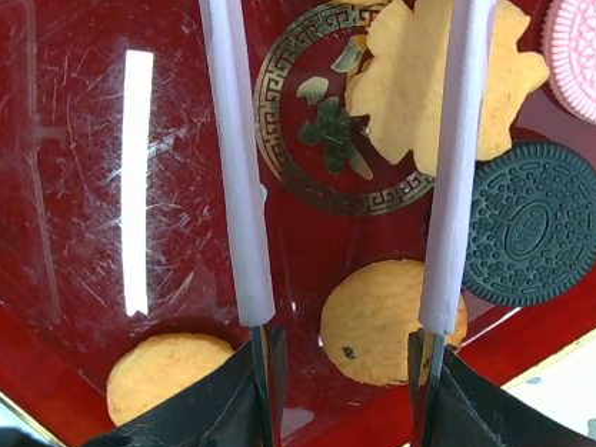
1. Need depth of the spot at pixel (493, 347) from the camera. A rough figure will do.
approximately 16 cm
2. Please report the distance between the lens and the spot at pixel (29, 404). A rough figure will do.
approximately 16 cm
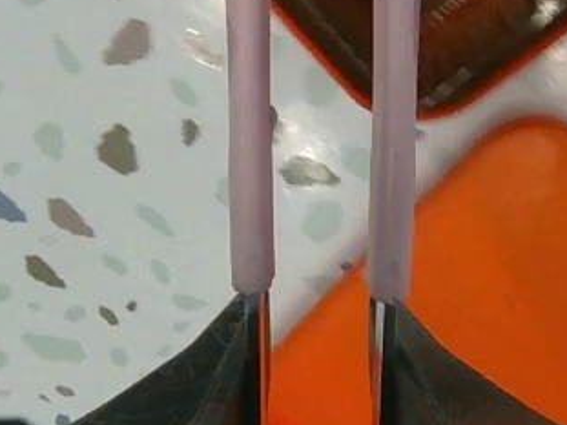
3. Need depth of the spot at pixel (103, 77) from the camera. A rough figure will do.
approximately 25 cm
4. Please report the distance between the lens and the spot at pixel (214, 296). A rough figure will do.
approximately 29 cm
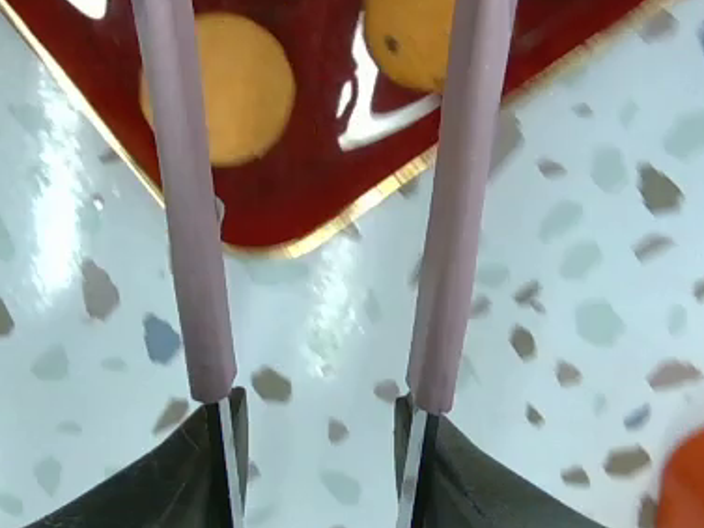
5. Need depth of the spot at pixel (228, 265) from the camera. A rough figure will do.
approximately 24 cm
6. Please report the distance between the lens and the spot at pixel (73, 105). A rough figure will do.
approximately 22 cm
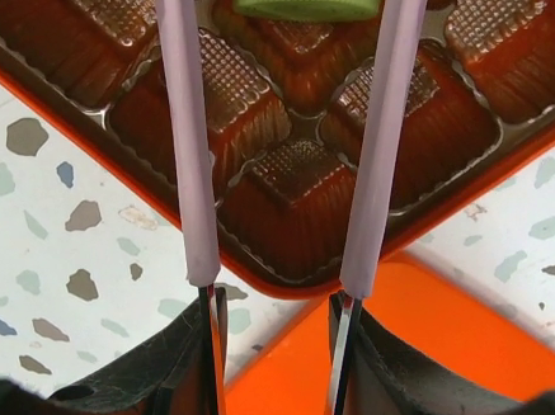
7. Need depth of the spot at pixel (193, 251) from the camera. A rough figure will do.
approximately 10 cm
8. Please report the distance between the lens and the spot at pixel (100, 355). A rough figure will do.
approximately 27 cm
